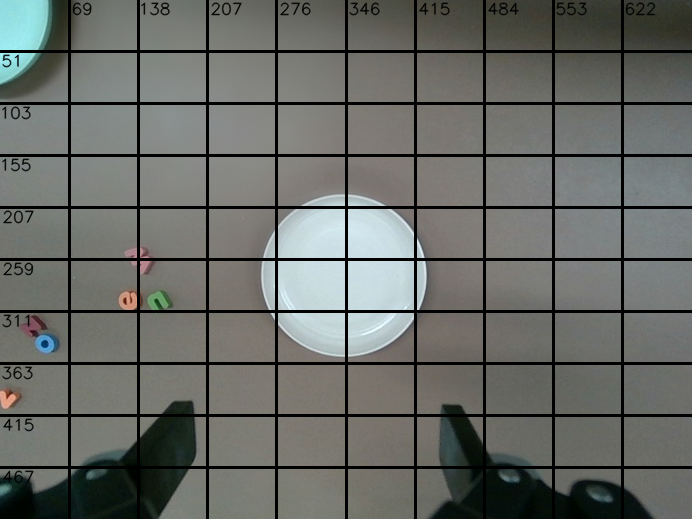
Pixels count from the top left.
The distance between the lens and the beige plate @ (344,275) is 51.9 cm.
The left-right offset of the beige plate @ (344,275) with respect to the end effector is 0.9 cm to the right.
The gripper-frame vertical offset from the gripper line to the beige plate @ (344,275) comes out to 0.1 cm up.
